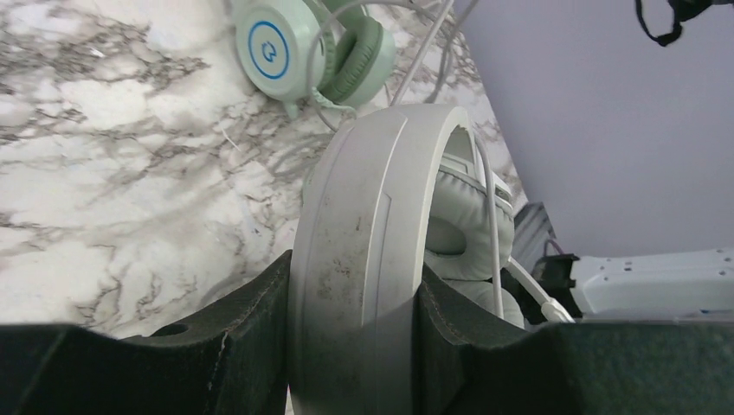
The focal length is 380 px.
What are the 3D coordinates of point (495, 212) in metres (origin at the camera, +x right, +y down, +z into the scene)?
(0.069, 0.000, 0.206)

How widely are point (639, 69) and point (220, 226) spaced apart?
700mm

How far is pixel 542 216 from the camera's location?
823 millimetres

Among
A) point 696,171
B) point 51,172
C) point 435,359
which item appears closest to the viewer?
point 435,359

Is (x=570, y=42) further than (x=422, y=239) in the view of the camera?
Yes

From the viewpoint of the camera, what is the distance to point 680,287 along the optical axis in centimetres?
42.0

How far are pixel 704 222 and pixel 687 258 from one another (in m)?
0.314

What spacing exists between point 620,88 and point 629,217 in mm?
249

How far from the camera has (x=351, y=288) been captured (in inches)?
4.17

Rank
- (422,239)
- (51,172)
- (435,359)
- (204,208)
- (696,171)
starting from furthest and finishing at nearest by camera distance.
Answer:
(696,171) → (204,208) → (51,172) → (422,239) → (435,359)

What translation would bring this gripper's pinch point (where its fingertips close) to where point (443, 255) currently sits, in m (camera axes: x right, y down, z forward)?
(0.050, 0.007, 0.071)

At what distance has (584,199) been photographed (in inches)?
30.05

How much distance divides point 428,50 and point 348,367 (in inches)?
25.19

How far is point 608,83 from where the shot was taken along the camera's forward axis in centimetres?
65.8

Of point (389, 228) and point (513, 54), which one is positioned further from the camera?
point (513, 54)

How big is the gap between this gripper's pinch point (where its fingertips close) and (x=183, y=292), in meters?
0.227

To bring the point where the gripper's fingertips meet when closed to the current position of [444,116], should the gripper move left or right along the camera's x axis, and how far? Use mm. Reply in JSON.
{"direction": "right", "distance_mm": 34}

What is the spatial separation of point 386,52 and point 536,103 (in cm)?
46.9

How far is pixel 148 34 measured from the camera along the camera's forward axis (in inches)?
13.07

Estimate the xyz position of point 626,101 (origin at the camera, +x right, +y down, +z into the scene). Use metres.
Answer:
(0.450, -0.194, 0.652)

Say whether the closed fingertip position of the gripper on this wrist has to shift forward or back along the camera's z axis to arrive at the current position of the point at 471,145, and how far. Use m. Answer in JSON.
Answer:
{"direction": "forward", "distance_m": 0.037}

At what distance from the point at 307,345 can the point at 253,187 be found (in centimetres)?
29.0

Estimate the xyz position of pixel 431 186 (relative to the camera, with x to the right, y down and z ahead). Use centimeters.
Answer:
(1.9, -0.8, 11.6)

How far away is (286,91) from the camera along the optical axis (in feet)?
1.196

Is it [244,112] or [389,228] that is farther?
[244,112]

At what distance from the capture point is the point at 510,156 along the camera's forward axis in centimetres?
78.6

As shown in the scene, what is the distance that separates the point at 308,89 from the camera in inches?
14.32
